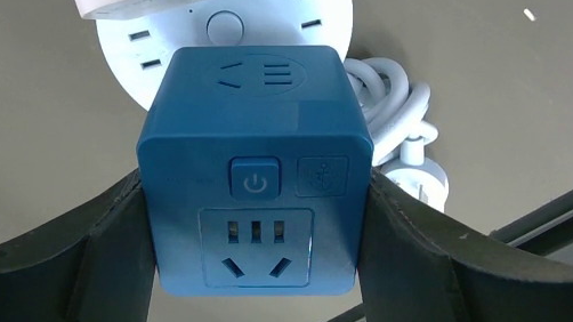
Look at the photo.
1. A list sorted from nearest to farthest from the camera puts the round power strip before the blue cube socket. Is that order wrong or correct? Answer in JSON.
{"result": "wrong"}
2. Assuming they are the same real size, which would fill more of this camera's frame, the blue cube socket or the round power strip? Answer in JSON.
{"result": "the blue cube socket"}
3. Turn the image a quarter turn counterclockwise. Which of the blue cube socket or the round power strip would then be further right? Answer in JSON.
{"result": "the blue cube socket"}
